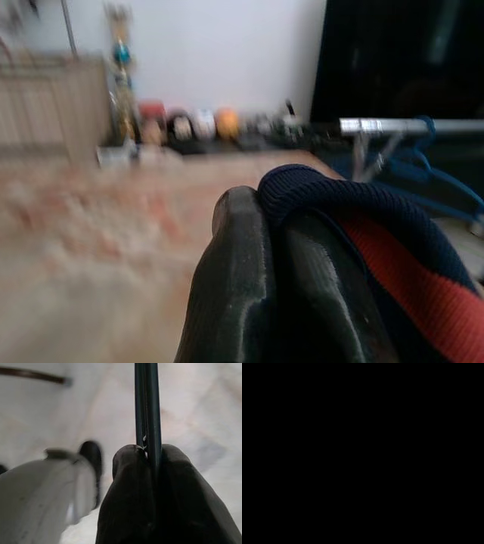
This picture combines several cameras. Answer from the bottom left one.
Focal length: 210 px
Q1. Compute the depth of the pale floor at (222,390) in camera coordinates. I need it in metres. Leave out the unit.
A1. 0.610

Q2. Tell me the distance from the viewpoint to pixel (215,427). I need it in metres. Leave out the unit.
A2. 0.621

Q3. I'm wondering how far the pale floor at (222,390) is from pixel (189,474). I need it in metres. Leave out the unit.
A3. 0.631

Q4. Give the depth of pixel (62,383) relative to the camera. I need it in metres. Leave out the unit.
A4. 0.564

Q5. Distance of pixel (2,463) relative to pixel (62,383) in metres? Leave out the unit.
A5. 0.296

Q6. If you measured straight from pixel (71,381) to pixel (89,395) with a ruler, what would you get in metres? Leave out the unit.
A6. 0.066

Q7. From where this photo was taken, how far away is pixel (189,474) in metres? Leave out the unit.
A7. 0.069

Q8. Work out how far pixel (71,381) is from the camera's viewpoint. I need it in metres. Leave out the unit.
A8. 0.595

